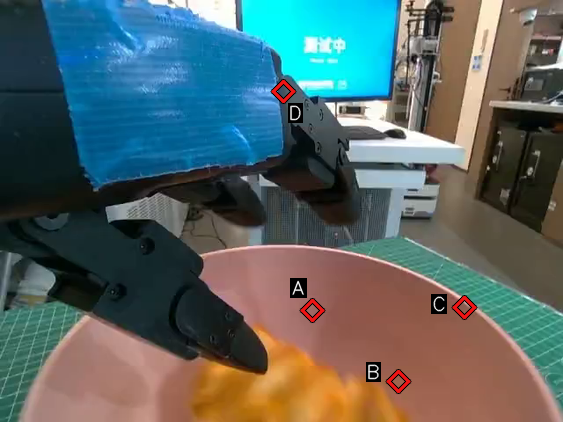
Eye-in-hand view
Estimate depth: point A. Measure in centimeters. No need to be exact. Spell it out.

Twenty-six centimetres

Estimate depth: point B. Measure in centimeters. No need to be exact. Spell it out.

Twenty-two centimetres

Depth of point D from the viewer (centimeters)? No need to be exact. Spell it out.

Ten centimetres

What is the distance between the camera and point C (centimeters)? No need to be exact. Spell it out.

Twenty centimetres

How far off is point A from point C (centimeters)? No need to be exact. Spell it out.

Eleven centimetres

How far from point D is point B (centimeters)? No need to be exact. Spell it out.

Twenty centimetres

